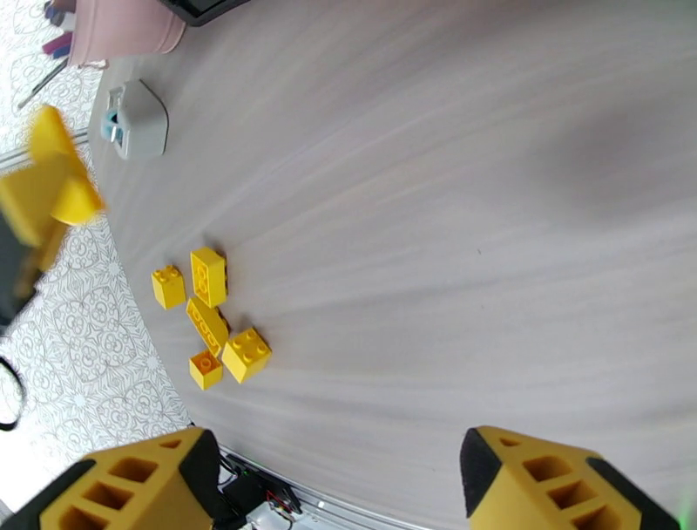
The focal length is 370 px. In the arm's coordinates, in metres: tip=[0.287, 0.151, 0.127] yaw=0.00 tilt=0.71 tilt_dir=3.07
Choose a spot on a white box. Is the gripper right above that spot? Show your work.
White box: at (139, 118)
Where the gripper would land: (501, 293)
Offset right in the picture ~ -0.338 m
Offset up in the picture ~ 0.095 m
Picture right, in the arm's axes = (cos(yaw), sin(yaw)) = (cos(0.00), sin(0.00)) = (1.000, 0.000)
Picture up, in the arm's axes = (-sin(yaw), cos(yaw)) = (0.000, 1.000)
Move = offset right * picture right + offset up * picture up = -0.338 * (1.000, 0.000) + 0.095 * (0.000, 1.000) = (-0.338, 0.095) m
Goal = tip + move = (0.287, 0.151) + (-0.338, 0.095) = (-0.051, 0.246) m
Length of the move = sqrt((-0.338)**2 + 0.095**2) = 0.351 m
Lined up (within 0.02 m)? 0.351 >= 0.02, so no
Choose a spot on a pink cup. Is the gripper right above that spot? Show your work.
Pink cup: at (122, 30)
Where the gripper would land: (501, 293)
Offset right in the picture ~ -0.286 m
Offset up in the picture ~ 0.179 m
Picture right, in the arm's axes = (cos(yaw), sin(yaw)) = (cos(0.00), sin(0.00)) = (1.000, 0.000)
Picture up, in the arm's axes = (-sin(yaw), cos(yaw)) = (0.000, 1.000)
Move = offset right * picture right + offset up * picture up = -0.286 * (1.000, 0.000) + 0.179 * (0.000, 1.000) = (-0.286, 0.179) m
Goal = tip + move = (0.287, 0.151) + (-0.286, 0.179) = (0.001, 0.330) m
Length of the move = sqrt((-0.286)**2 + 0.179**2) = 0.337 m
Lined up (within 0.02 m)? 0.337 >= 0.02, so no
